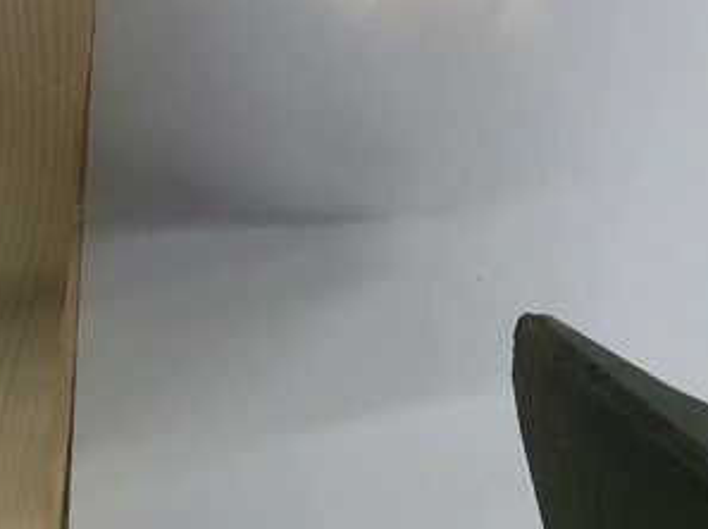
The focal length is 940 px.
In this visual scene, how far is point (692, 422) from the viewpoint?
0.102 m

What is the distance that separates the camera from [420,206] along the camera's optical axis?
0.180 meters

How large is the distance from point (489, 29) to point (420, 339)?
6.9 centimetres

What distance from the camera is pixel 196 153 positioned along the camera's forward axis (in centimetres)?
15.2

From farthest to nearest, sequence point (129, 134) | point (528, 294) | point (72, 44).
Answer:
1. point (528, 294)
2. point (129, 134)
3. point (72, 44)

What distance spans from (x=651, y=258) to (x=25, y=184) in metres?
0.143

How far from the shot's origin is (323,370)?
0.195 meters

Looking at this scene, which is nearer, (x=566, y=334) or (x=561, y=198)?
(x=566, y=334)

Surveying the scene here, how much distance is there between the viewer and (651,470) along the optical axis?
99 mm

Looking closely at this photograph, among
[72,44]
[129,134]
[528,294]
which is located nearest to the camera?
[72,44]

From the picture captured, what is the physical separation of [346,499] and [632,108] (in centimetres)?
10.9

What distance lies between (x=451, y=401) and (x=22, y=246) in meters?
0.113

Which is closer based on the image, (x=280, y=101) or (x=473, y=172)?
(x=280, y=101)

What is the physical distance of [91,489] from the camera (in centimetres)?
18.7

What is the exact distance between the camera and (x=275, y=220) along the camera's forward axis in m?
0.167

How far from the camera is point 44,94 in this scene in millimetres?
126

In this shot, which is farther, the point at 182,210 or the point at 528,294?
the point at 528,294

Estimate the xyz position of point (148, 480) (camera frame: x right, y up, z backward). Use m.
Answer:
(-0.043, -0.044, -0.192)

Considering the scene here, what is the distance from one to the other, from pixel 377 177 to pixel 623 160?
5.6 centimetres

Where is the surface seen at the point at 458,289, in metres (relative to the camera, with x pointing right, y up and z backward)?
(0.021, -0.005, -0.197)

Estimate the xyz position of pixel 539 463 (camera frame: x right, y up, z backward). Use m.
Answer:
(0.027, -0.029, -0.139)

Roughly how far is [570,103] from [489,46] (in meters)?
0.024

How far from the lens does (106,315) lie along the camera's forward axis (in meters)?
0.164
